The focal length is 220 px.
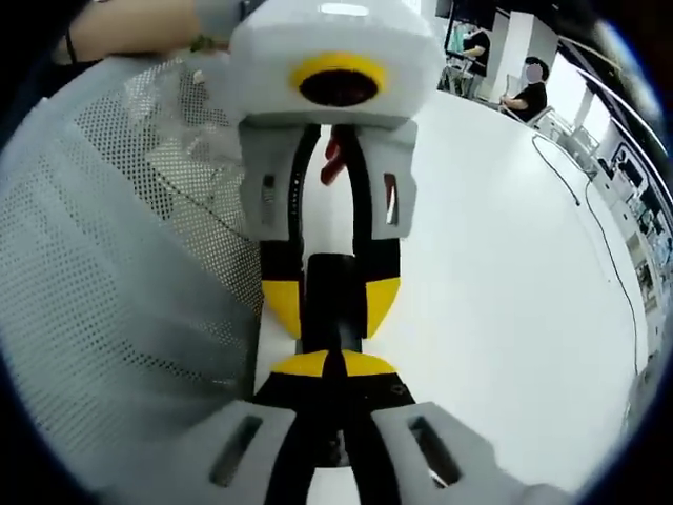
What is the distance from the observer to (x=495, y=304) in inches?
6.20

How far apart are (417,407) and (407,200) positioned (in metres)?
0.092

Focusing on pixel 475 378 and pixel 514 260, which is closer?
pixel 475 378

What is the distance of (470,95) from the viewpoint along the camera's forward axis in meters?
1.511

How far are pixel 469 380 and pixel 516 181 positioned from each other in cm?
33.3

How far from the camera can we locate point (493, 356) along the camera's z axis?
133 mm

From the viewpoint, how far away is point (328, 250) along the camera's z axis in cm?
18.5

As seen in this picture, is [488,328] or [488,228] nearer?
[488,328]

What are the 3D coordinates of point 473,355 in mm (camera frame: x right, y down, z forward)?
(110, 81, 135)

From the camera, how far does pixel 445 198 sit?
0.741ft

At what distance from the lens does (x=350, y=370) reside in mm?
83

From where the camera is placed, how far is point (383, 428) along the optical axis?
4.5cm

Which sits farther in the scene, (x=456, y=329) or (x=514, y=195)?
(x=514, y=195)

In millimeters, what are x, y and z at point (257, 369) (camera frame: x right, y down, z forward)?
(-53, 81, 131)

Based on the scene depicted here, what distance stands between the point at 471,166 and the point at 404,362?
11.57 inches

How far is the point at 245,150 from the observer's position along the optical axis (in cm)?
9.2

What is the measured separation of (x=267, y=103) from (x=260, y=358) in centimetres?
14.9

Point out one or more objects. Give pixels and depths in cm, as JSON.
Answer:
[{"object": "remote", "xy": [335, 300], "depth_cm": 14.0}]
